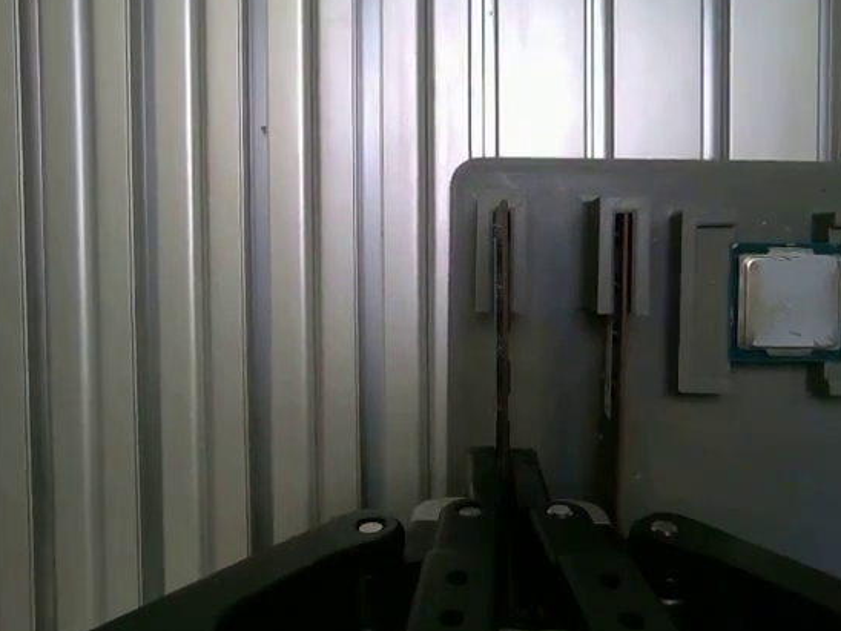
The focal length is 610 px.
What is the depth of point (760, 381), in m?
0.198
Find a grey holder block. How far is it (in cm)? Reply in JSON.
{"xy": [708, 238], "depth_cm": 18.8}
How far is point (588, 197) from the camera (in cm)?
19.7
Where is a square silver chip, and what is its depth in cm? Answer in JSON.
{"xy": [789, 297], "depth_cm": 18.5}
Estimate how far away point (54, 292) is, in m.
0.211
